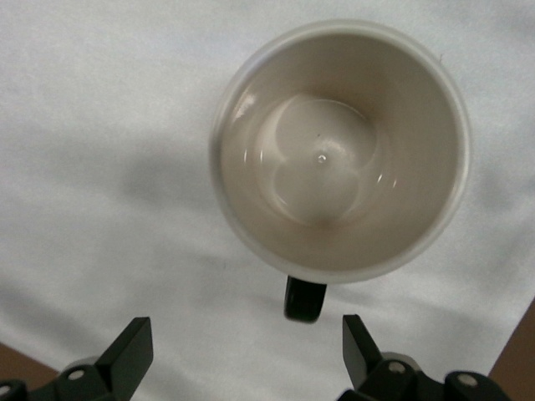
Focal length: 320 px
- Compute the distance between the fingertips and the cup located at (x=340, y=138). Answer in inches. No need to be exact. Digits only.
= 5
- From the wrist camera, does the cloth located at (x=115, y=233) show up left or right of the gripper?
= left
- In the image, to point at the cloth, up or down for the end effector?
= up
- Estimate the camera's range to the cloth. Answer in inches. No need to be exact. Digits only.
= 8
